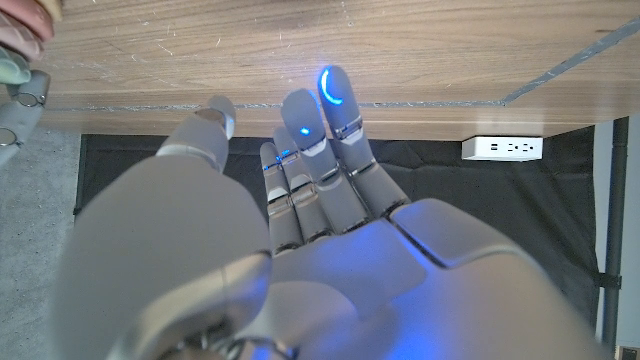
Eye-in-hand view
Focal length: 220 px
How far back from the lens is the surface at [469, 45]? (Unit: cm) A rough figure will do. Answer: 21 centimetres.
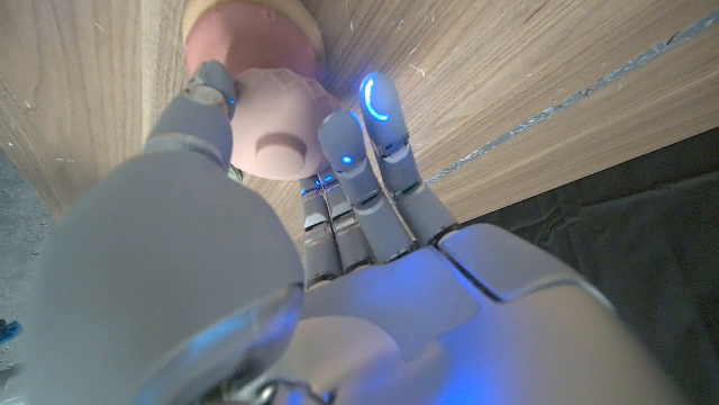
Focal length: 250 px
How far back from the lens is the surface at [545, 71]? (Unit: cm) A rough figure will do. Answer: 23 centimetres.
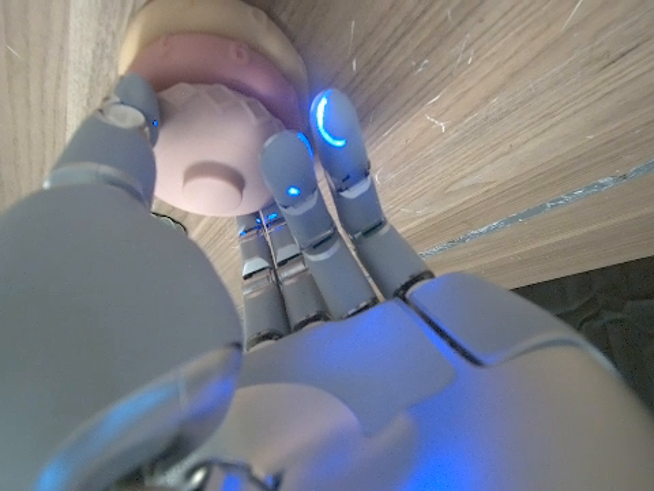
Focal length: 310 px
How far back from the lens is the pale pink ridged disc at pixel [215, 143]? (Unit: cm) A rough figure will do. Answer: 12 centimetres.
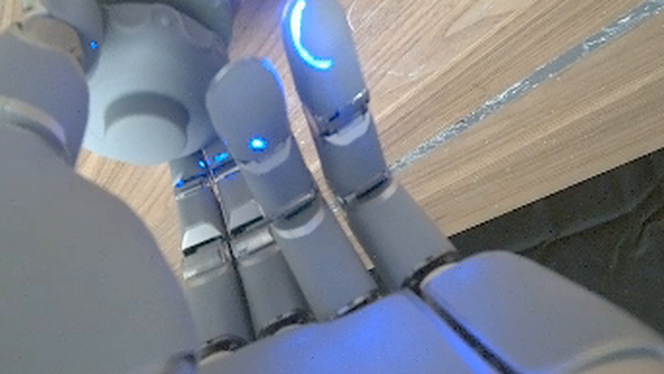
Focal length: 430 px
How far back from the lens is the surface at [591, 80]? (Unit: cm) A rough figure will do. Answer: 35 centimetres.
